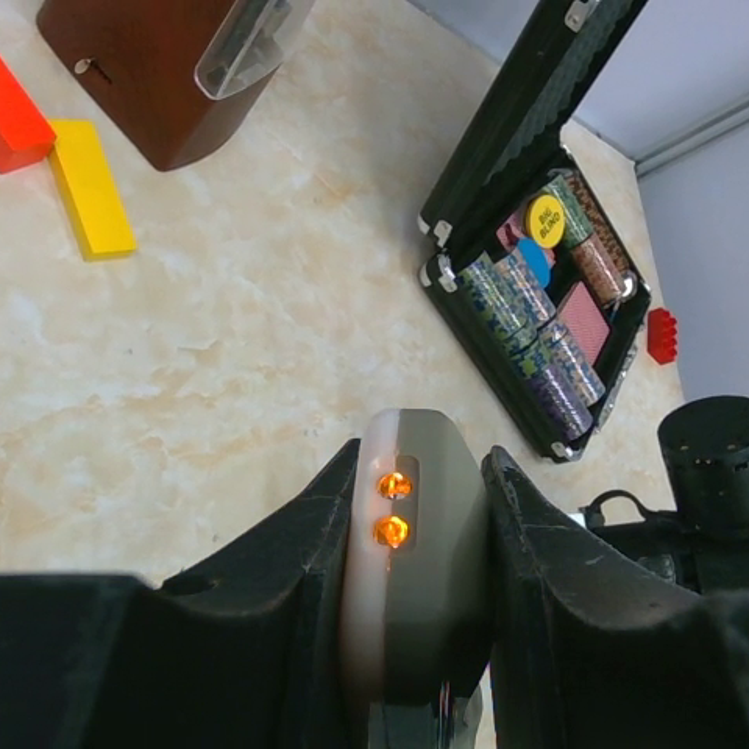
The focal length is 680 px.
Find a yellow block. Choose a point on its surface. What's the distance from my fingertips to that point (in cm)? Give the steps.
Where the fingertips would meet: at (424, 462), depth: about 14.9 cm
Yellow block: at (80, 167), depth: about 35.3 cm
Forward = object depth - fingertip depth = 35.3 - 14.9 = 20.4 cm
Right of the fingertips: about -18.2 cm
Down from the fingertips: about -12.8 cm
Distance = sqrt(forward^2 + right^2 + down^2) = sqrt(20.4^2 + (-18.2)^2 + (-12.8)^2) = 30.2 cm
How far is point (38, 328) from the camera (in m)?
0.329
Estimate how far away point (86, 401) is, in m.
0.335
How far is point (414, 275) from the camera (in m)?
0.541
